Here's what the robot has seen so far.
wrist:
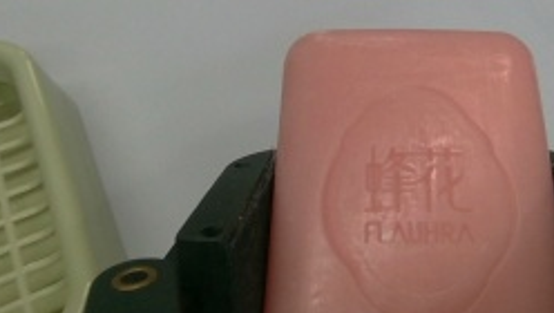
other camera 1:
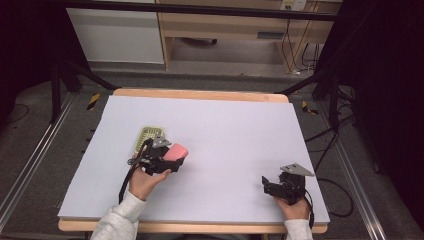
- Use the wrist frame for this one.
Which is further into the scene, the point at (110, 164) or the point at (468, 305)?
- The point at (110, 164).
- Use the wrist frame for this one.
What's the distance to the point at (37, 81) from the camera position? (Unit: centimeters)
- 18.4 centimetres.
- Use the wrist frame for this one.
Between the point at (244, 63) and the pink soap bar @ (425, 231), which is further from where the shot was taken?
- The point at (244, 63).
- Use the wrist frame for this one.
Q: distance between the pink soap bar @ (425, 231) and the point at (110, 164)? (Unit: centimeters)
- 15.7 centimetres.
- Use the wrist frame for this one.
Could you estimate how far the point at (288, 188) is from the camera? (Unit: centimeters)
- 7.7 centimetres.
